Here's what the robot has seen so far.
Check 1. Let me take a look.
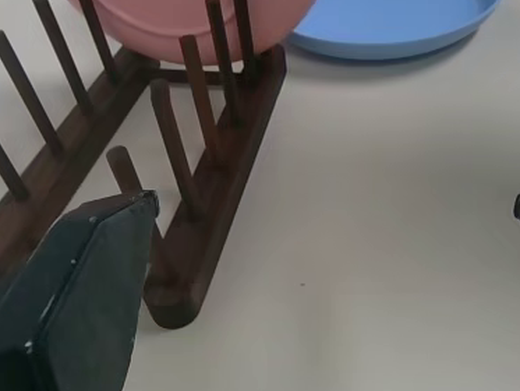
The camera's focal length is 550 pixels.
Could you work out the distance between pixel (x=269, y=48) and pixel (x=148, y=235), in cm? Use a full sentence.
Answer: The actual distance between pixel (x=269, y=48) and pixel (x=148, y=235) is close to 27.4 centimetres.
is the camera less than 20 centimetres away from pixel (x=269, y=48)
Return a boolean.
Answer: False
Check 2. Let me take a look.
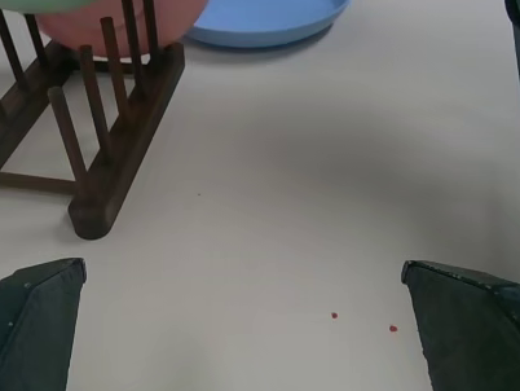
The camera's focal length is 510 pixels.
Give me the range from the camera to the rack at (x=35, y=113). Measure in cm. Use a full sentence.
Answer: The rack at (x=35, y=113) has a depth from the camera of 37.4 centimetres.
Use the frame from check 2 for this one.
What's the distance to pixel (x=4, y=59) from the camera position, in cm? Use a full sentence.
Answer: Relative to the camera, pixel (x=4, y=59) sits at a depth of 43.9 centimetres.
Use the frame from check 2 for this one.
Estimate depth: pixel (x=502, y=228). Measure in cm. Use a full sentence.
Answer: Pixel (x=502, y=228) has a depth from the camera of 30.6 centimetres.
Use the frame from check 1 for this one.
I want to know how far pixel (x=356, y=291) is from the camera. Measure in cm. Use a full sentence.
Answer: Along the camera's viewing axis, pixel (x=356, y=291) is 24.5 centimetres out.
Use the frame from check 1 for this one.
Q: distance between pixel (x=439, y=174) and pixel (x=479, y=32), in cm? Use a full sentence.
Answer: Between pixel (x=439, y=174) and pixel (x=479, y=32), the distance is 14.8 centimetres.
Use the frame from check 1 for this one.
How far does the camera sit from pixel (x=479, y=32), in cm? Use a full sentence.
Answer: Judging by eye, pixel (x=479, y=32) is 37.5 centimetres from the camera.
